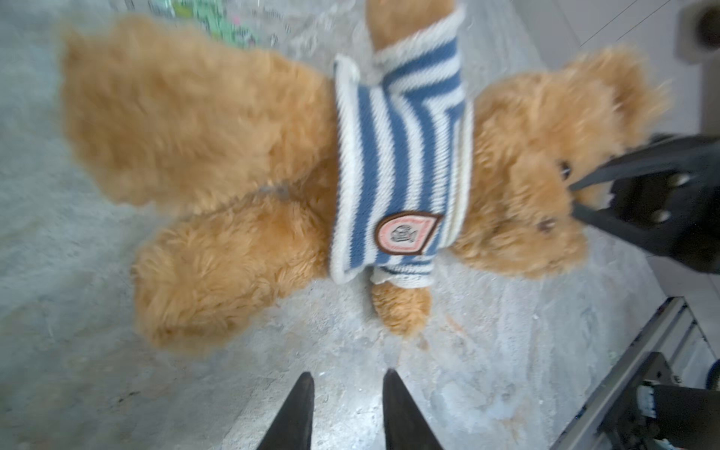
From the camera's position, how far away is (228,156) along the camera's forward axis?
0.097 metres

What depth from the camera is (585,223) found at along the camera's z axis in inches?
7.09

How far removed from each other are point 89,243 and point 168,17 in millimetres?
184

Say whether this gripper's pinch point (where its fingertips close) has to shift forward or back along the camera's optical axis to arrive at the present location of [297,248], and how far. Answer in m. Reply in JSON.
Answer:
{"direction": "forward", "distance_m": 0.050}

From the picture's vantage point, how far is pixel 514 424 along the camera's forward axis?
23.9 cm

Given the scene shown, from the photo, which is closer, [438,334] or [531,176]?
[531,176]

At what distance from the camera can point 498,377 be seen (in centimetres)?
24.8

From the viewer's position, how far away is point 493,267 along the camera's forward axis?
178 millimetres

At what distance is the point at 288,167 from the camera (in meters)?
0.123

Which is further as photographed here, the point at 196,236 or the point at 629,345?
the point at 629,345

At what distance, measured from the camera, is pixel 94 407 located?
130 millimetres

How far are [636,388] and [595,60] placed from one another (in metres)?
0.397

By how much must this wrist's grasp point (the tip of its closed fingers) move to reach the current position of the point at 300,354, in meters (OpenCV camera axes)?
(-0.033, 0.025, 0.084)

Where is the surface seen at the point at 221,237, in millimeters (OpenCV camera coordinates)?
(-63, -1, 126)

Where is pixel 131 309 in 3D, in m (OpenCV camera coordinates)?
(-0.127, 0.038, 0.148)

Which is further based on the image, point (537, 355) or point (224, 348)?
point (537, 355)

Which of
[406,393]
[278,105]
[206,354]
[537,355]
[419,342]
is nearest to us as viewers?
[406,393]

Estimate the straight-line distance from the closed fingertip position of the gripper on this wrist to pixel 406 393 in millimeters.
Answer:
25

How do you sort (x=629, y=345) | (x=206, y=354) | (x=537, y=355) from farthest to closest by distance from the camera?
(x=629, y=345)
(x=537, y=355)
(x=206, y=354)

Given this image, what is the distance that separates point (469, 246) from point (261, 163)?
14.2cm

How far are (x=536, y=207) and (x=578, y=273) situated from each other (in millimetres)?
323

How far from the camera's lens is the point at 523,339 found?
27.7 cm

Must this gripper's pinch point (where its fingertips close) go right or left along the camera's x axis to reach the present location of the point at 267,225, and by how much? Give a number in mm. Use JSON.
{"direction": "left", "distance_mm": 43}

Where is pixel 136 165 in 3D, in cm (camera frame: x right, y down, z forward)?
(-7.0, -2.3, 8.4)

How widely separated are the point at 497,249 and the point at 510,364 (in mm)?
164

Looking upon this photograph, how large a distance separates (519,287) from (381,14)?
0.990ft

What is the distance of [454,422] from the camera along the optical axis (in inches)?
8.42
